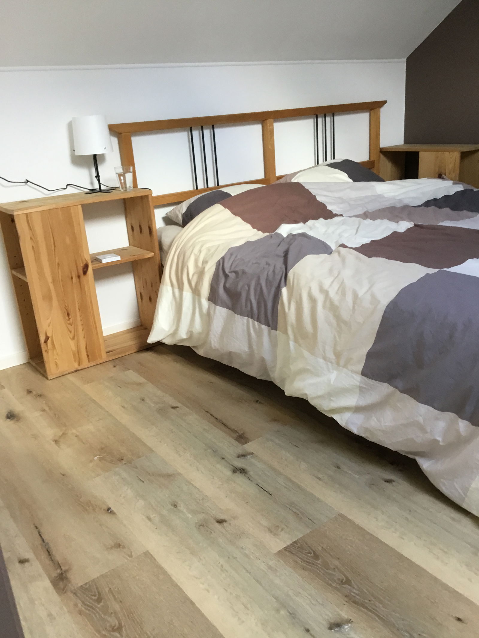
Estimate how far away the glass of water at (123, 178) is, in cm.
251.3
